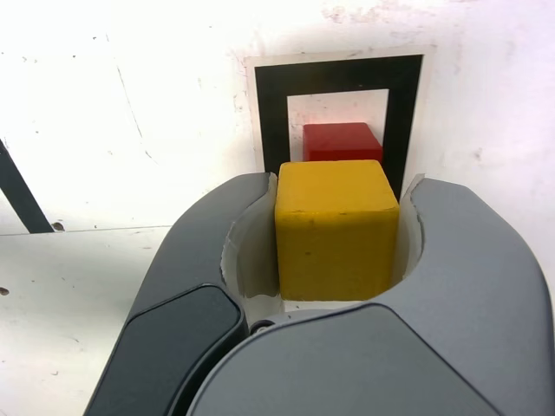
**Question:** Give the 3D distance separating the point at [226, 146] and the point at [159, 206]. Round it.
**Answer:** That's roughly 7 cm.

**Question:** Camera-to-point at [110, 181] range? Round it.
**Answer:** Around 24 cm.

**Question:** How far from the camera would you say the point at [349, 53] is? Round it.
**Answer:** Its depth is about 19 cm.

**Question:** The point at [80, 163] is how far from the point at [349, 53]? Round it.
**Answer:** Approximately 19 cm.

